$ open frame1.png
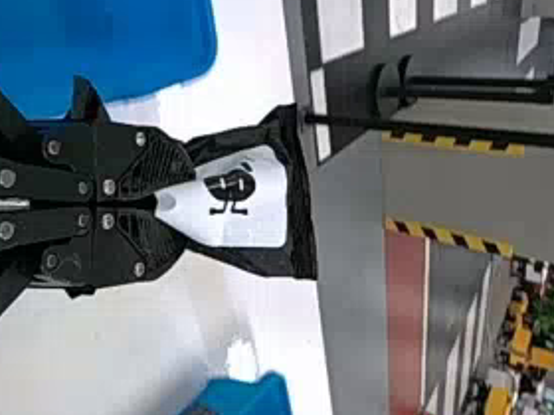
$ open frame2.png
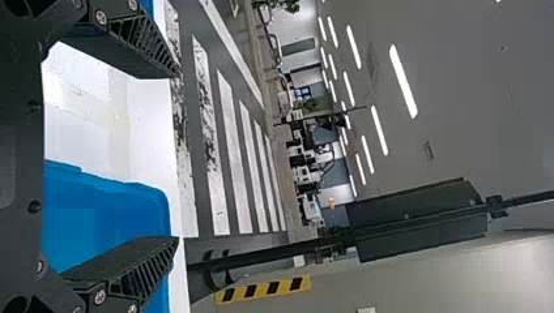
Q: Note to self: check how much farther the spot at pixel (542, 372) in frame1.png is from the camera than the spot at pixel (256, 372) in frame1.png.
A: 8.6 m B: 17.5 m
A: A
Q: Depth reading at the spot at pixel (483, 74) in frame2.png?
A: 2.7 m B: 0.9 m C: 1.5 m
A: A
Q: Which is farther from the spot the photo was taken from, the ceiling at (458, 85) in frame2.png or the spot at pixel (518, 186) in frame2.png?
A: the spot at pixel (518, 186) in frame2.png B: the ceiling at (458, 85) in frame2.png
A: B
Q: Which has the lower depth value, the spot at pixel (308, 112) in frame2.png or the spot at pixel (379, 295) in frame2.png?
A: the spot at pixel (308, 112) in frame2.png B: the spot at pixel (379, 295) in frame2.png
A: B
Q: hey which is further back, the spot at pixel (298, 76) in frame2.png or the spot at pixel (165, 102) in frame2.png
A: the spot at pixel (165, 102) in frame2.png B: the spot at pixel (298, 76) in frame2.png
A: B
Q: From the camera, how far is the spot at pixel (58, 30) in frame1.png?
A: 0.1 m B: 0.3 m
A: B
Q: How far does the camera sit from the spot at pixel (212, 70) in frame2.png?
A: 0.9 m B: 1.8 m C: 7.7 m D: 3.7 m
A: D
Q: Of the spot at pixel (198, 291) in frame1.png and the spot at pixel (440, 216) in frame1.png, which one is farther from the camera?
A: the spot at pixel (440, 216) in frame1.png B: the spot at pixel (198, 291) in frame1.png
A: A
